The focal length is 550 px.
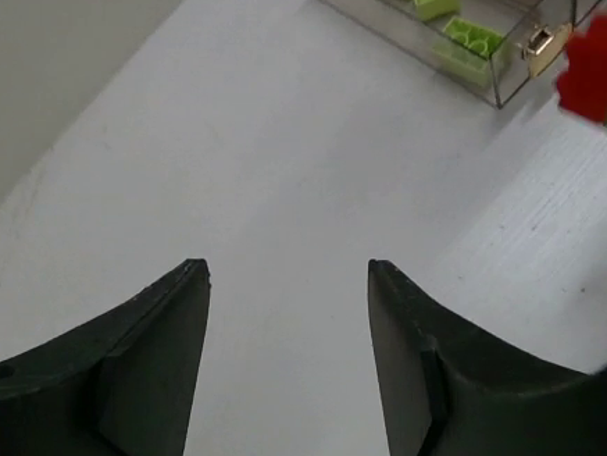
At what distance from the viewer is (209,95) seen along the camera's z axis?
512 mm

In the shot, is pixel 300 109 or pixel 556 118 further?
pixel 300 109

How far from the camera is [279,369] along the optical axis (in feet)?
1.285

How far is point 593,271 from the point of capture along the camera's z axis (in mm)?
330

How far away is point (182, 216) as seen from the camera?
18.70 inches

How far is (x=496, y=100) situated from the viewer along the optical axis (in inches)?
15.11

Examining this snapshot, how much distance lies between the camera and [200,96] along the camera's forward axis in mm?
516

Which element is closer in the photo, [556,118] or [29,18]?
[556,118]

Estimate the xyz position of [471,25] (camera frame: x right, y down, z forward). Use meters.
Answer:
(0.124, -0.149, 0.395)

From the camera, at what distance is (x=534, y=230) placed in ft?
1.156

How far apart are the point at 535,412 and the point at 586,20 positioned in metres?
0.421

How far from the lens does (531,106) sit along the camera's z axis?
38.0 cm

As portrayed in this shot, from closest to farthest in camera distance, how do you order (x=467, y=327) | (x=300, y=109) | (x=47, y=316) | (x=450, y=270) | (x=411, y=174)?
(x=467, y=327)
(x=450, y=270)
(x=411, y=174)
(x=300, y=109)
(x=47, y=316)

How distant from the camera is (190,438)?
0.403m

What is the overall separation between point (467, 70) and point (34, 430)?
372mm

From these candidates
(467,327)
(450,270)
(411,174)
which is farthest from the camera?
(411,174)

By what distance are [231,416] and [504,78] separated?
30.5cm

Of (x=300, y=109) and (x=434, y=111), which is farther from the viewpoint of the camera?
(x=300, y=109)

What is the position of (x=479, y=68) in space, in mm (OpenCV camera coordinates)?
(118, -107, 360)

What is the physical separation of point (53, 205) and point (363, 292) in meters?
0.345

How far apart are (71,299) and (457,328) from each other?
46.9 cm

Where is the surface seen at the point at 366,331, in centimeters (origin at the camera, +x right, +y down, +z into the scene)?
(4.3, 7.1, 37.6)

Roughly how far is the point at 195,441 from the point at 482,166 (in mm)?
287
